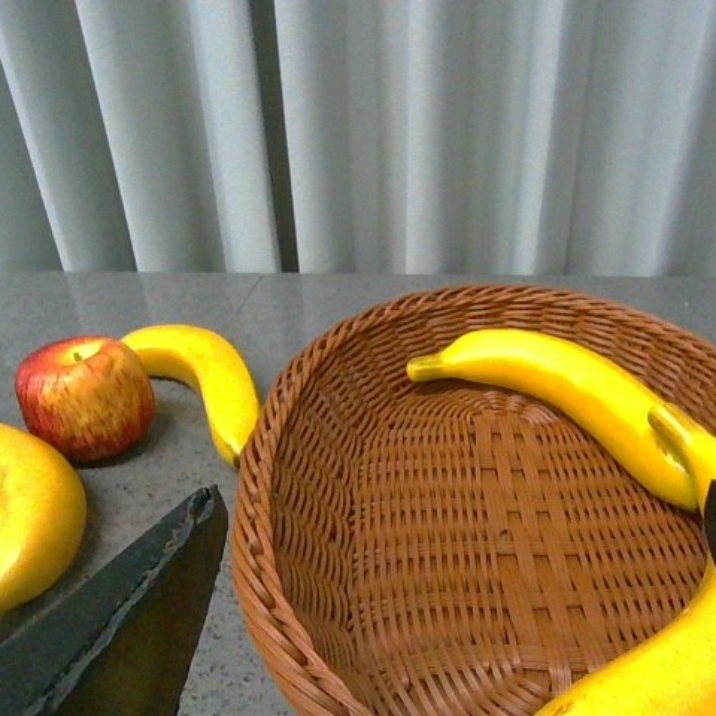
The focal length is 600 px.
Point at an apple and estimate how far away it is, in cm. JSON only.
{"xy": [81, 387], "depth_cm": 32.8}
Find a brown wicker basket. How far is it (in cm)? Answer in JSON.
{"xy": [446, 552], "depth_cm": 27.9}
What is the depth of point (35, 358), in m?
0.34
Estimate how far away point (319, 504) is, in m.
0.28
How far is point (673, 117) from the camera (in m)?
0.56
